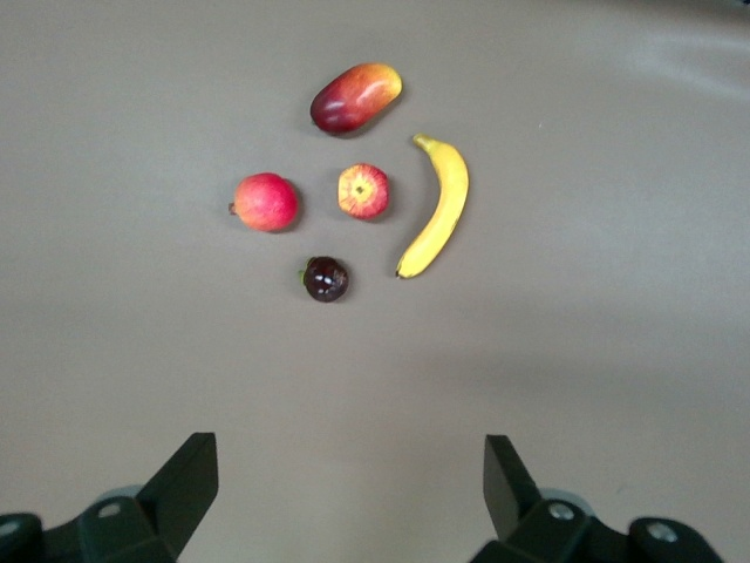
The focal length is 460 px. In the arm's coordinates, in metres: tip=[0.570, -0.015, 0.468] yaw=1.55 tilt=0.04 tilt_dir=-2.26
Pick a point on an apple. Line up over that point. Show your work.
Apple: at (362, 189)
Going straight down, the gripper lands at: (383, 310)
Gap right in the picture ≈ -0.021 m
Gap up in the picture ≈ 0.158 m
Picture right, in the arm's axes = (cos(yaw), sin(yaw)) = (cos(1.55), sin(1.55)) = (0.021, 1.000)
Picture up, in the arm's axes = (-sin(yaw), cos(yaw)) = (-1.000, 0.021)
Move = gap right × picture right + gap up × picture up = -0.021 × (0.021, 1.000) + 0.158 × (-1.000, 0.021) = (-0.158, -0.018) m
New position = tip + move = (0.570, -0.015) + (-0.158, -0.018) = (0.412, -0.033) m
Length of the move = √((-0.158)² + (-0.018)²) = 0.159 m
Already lined up (within 0.02 m)? 0.159 ≥ 0.02, so no
